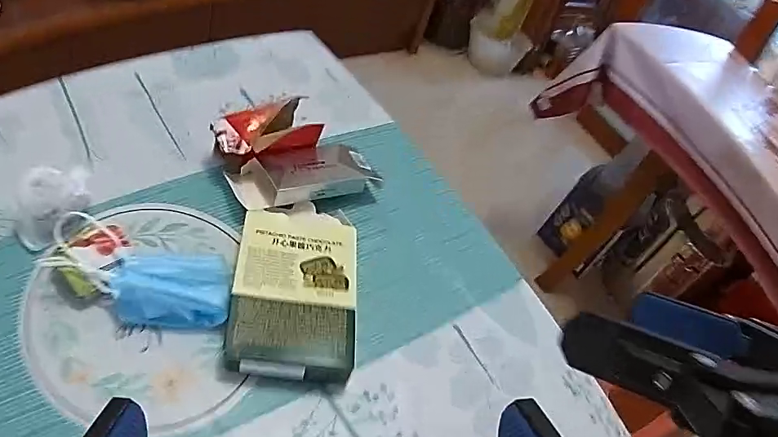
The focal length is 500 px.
Is the blue face mask @ column 180, row 291 too broad to fit between fingers with a 4 inches opening?
No
To get the blue face mask @ column 180, row 291 to the horizontal middle of the wrist-camera image, which way does it need to be moved sideways?
Right
